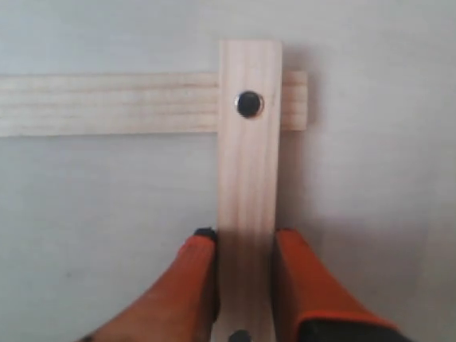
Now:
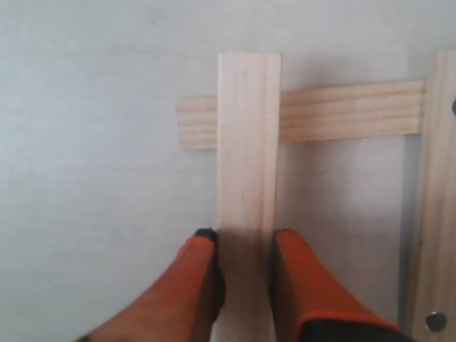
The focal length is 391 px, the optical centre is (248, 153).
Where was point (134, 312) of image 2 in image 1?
on the gripper
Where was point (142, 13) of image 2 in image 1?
out of view
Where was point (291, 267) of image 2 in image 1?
on the gripper
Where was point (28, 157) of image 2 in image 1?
out of view
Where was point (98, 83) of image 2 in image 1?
out of view
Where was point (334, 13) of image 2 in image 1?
out of view
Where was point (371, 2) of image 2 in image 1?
out of view
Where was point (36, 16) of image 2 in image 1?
out of view
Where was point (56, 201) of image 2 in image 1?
out of view
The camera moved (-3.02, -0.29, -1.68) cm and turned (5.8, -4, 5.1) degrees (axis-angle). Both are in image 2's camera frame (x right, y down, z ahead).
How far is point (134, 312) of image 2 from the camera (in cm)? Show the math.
Same point in image 1: it moves with the camera, so can't triangulate
Estimated depth: about 7.3 cm
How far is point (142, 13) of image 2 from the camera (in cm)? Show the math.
Same point in image 1: out of view, so can't triangulate
Estimated depth: about 14.0 cm
